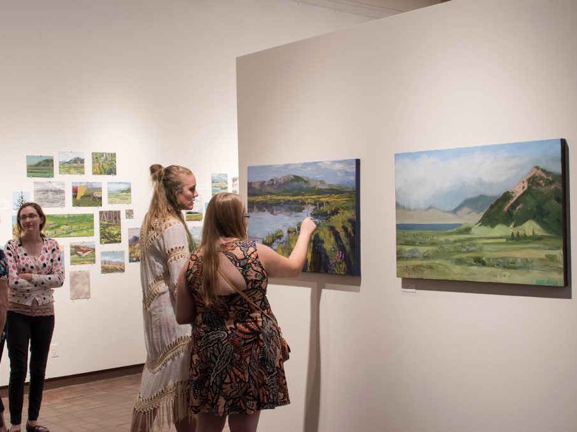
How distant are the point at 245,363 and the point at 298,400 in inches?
53.2

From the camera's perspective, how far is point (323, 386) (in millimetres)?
3898

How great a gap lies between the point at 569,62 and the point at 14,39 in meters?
5.12

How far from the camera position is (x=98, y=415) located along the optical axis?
212 inches

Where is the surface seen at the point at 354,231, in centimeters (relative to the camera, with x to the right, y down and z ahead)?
(39, 9, 367)

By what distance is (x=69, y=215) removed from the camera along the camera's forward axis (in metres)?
6.33

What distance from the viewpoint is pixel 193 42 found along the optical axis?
7198 mm

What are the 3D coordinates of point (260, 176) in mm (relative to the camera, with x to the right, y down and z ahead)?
(-185, -266, 4157)

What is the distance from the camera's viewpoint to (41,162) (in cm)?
615

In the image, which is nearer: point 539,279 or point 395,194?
point 539,279

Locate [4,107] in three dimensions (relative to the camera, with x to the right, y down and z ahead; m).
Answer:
(-2.71, -1.04, 5.96)

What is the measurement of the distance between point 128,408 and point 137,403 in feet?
7.82

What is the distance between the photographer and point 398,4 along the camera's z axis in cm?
890

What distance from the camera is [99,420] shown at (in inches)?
206

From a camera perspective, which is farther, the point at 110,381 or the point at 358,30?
the point at 110,381

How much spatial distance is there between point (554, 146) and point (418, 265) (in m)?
0.93

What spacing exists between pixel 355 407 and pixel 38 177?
4024 millimetres

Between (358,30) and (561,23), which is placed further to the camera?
(358,30)

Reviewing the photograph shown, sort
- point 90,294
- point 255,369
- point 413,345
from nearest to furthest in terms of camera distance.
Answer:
point 255,369 → point 413,345 → point 90,294

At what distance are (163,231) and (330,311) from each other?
3.86 feet

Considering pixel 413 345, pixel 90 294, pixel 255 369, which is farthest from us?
pixel 90 294

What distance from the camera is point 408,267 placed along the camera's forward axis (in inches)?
135

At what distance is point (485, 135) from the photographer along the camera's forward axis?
315cm
